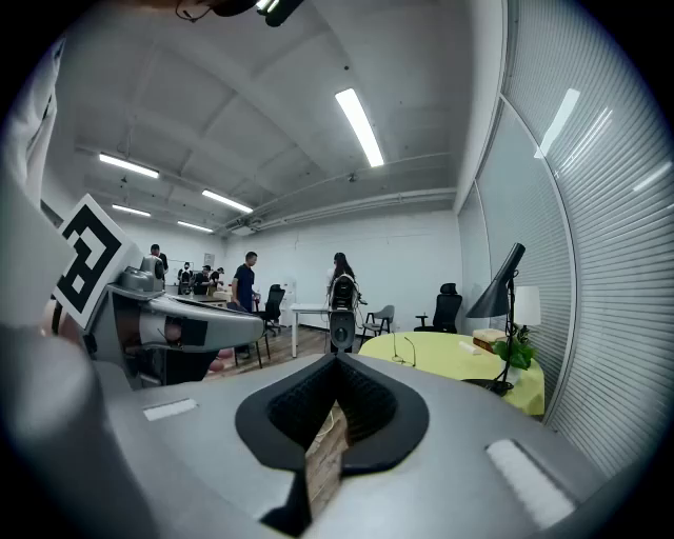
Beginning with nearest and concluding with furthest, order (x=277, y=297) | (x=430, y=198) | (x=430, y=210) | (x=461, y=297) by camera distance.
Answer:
(x=461, y=297), (x=430, y=198), (x=430, y=210), (x=277, y=297)

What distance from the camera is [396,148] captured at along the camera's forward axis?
2.422 meters

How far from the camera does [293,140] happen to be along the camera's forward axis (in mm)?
2464

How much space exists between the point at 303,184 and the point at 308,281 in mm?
2481

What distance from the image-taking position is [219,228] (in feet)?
16.366

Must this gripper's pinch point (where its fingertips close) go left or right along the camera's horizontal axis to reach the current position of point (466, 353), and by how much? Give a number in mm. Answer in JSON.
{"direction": "right", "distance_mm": 749}

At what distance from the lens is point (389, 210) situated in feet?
10.566

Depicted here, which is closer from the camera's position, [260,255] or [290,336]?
[290,336]

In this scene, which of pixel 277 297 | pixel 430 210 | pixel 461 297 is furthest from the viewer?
pixel 277 297

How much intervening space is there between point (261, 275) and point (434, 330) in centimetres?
474.4

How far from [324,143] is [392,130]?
4.089 ft

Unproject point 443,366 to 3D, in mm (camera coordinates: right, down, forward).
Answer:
(504, 441, 593)

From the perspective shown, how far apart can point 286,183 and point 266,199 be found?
94.7 centimetres

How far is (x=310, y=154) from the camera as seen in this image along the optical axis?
2741 mm

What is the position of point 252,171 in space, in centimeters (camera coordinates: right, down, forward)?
(-193.4, -235.0, 305.7)

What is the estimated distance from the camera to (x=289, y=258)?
14.208 feet

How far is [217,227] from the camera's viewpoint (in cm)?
481.9

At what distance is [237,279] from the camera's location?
215.9cm

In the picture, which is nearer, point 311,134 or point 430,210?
point 311,134

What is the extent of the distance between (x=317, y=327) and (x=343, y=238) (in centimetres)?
225.2

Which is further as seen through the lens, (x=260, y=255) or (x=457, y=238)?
(x=260, y=255)

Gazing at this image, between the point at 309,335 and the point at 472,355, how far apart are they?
3.117m

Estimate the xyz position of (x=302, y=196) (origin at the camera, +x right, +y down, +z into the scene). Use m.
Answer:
(-0.848, -1.954, 3.790)

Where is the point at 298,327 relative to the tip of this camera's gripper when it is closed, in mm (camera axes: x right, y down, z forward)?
(-950, 1367, 3783)

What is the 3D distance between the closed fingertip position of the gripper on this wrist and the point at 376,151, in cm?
240.5

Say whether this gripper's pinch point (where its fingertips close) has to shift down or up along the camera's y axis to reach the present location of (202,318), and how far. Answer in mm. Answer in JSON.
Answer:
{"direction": "up", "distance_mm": 19}

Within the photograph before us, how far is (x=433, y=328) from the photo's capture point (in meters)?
2.300
